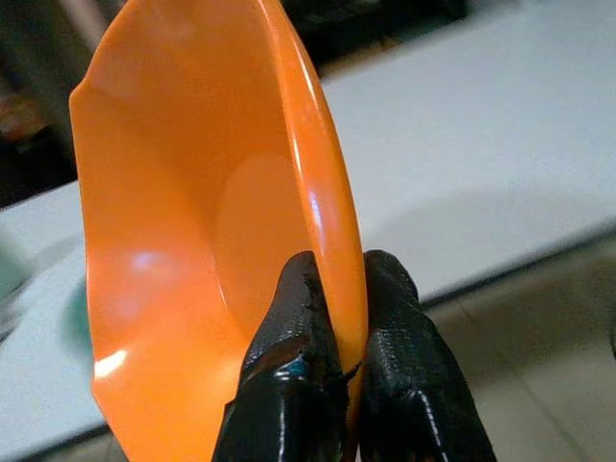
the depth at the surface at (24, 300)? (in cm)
46.6
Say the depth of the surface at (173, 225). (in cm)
20.1
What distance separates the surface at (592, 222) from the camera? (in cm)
29.1
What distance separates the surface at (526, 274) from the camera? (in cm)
27.8
